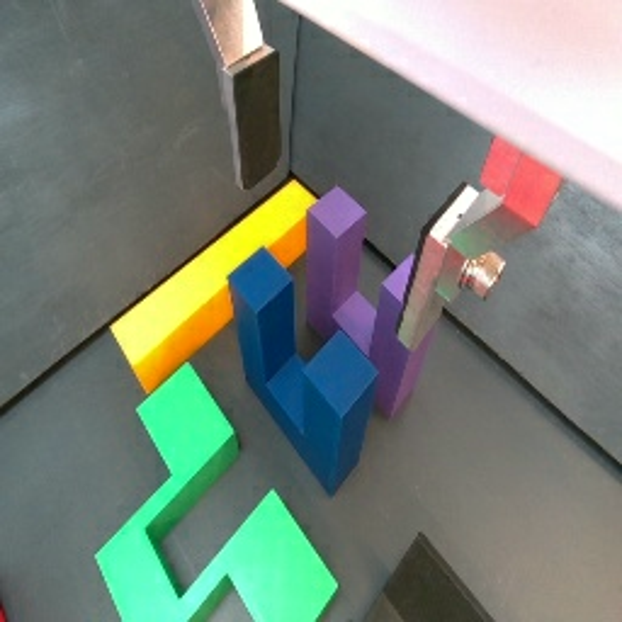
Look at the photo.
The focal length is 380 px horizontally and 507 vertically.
Q1. What depth would a depth sensor at the camera report for pixel [475, 586]?
1) 6.4 inches
2) 9.8 inches
3) 4.2 inches
4) 15.1 inches
A1. 2

Q2. What's the distance from my viewpoint to pixel [426, 207]?
1) 71.9 inches
2) 41.7 inches
3) 24.2 inches
4) 14.0 inches
A2. 4

Q3. Give me the range from the camera to pixel [222, 256].
1) 13.2 inches
2) 19.7 inches
A3. 1

Q4. Estimate the camera's range to pixel [482, 334].
1) 12.9 inches
2) 6.4 inches
A4. 1

Q5. Less than 16 inches between the lens and pixel [125, 317]?
1) No
2) Yes
A5. 2

Q6. Tell me which of pixel [336, 71] and pixel [227, 601] sits nearer to the lens.
1) pixel [336, 71]
2) pixel [227, 601]
A6. 2

